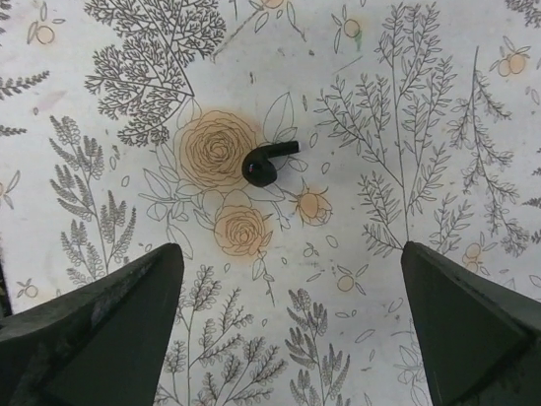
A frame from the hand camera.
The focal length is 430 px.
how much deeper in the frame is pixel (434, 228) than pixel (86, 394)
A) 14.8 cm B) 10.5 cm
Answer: A
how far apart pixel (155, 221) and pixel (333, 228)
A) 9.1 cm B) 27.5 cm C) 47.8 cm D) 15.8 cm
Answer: A
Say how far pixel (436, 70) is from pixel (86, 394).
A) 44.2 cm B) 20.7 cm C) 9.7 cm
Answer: B
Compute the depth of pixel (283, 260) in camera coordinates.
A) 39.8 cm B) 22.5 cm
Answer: B
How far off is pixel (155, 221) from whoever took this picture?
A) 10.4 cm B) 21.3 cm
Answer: B
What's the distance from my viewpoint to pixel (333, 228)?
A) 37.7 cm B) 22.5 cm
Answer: B
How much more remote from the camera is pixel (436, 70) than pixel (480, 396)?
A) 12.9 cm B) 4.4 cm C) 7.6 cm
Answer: A
